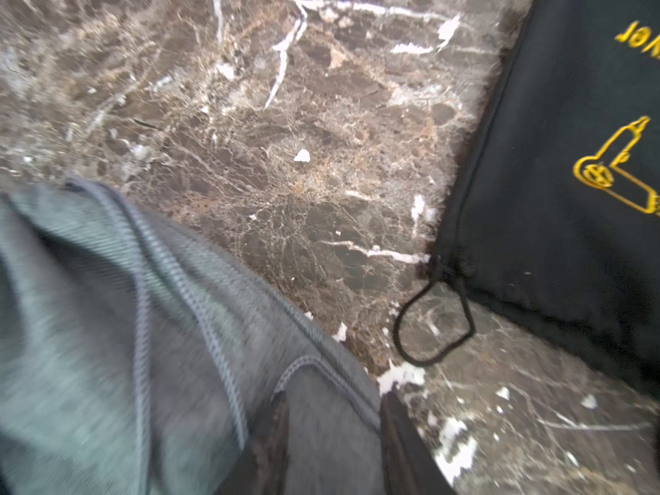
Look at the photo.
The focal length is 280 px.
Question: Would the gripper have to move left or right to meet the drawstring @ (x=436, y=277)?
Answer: right

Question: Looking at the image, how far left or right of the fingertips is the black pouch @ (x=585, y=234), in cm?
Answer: right 15.6

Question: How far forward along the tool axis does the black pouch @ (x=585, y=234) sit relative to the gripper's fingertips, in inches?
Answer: 3.8

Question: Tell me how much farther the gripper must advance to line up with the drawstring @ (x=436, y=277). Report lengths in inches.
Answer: 3.2

